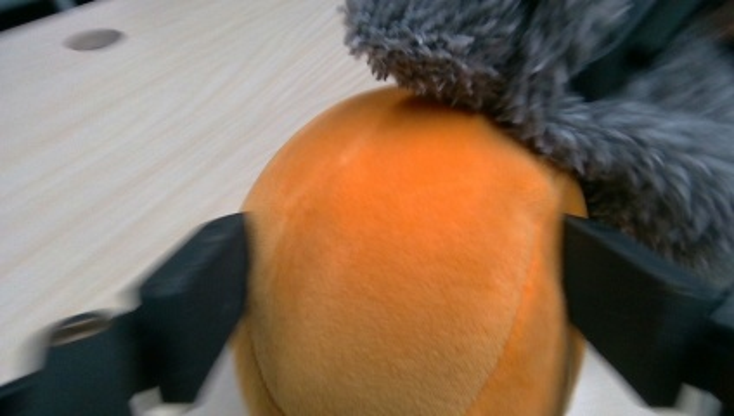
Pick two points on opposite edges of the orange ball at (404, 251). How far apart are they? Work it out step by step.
Physical span: about 6.7 cm
Opposite edges: (255, 251), (560, 251)
Span in the image = 560 - 255 = 305 px
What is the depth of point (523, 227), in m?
0.077
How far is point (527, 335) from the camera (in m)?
0.074
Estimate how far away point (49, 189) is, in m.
0.233
